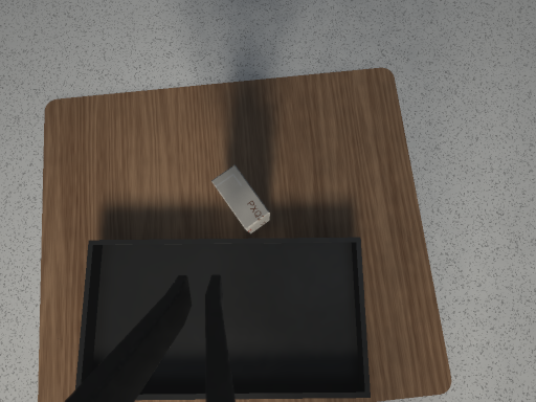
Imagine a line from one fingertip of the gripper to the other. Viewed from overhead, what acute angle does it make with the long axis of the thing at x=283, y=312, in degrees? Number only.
0
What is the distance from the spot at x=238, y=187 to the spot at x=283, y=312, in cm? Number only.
12.3
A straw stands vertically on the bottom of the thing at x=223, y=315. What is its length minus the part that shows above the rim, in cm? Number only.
1.5
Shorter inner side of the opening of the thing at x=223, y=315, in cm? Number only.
12.1
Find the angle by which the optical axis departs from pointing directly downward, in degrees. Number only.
9
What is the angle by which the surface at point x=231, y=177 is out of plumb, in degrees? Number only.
90
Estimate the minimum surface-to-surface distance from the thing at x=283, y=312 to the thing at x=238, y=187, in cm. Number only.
0.5
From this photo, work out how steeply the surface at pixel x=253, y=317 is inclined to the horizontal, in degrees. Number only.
0
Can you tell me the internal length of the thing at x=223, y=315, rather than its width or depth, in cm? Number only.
23.2
